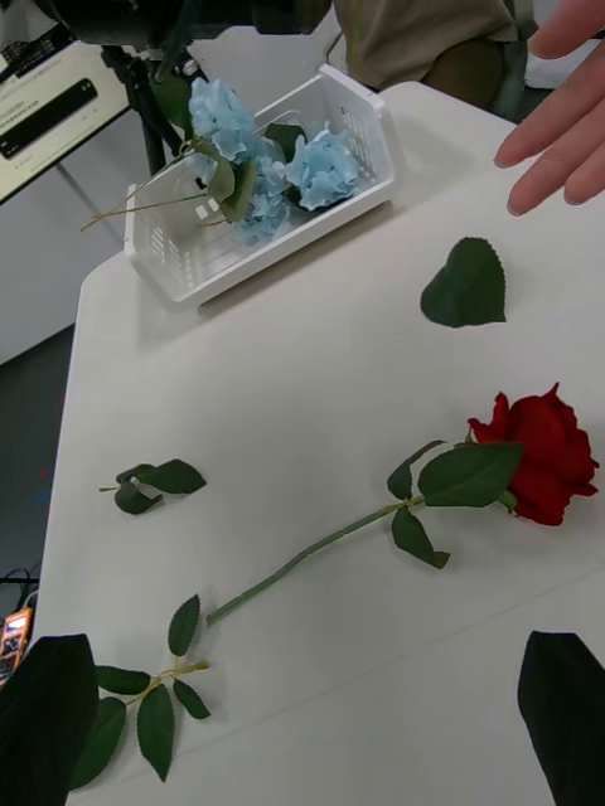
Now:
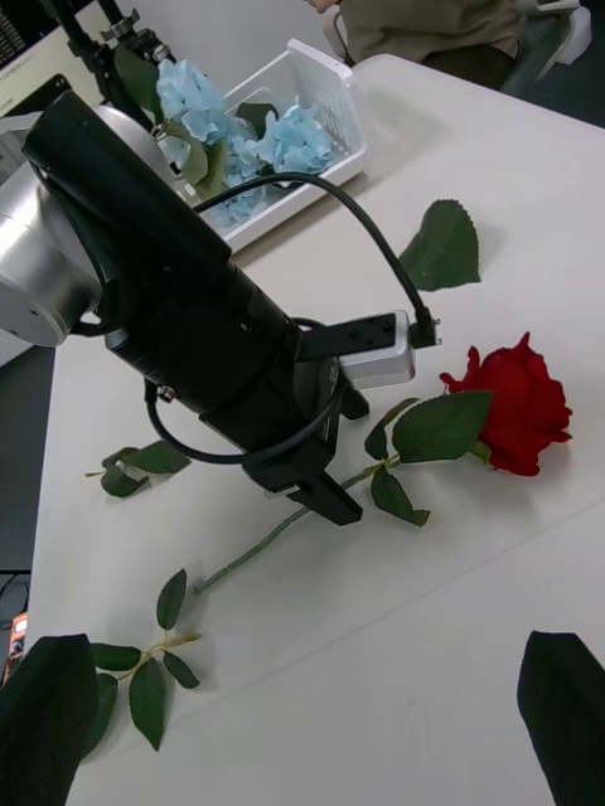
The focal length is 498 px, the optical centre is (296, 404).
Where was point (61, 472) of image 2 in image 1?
[73, 484]
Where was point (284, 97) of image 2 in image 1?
[313, 121]
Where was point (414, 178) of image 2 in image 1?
[440, 210]
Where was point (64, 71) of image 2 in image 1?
[92, 76]
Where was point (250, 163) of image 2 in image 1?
[276, 184]
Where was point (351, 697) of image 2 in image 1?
[365, 740]
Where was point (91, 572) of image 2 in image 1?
[101, 589]
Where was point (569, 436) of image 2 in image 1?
[594, 489]
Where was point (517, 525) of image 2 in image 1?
[539, 575]
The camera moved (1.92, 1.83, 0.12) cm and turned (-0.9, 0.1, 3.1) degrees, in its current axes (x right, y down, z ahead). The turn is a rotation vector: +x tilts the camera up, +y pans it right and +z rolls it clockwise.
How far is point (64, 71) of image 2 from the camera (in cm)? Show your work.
Match in image 1: (92, 76)
Lens distortion: too large to triangulate
Depth by eye ≈ 159.3 cm
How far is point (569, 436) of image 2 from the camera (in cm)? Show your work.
Match in image 1: (594, 489)
Lens distortion: small
With the camera's turn undone = (594, 489) rotated by (0.9, -0.1, -3.1) degrees = (596, 465)
Parallax in y = 465 − 436 = 29 px
Pixels from centre = 465 − 404 = 61 px
Depth = (focal length × move down − pixels from centre × move ahead) / parallax = (498 × 1.83 − 61 × 0.12) / 29 = (911.34 − 7.32) / 29 = 904.02 / 29 = 31.2 cm
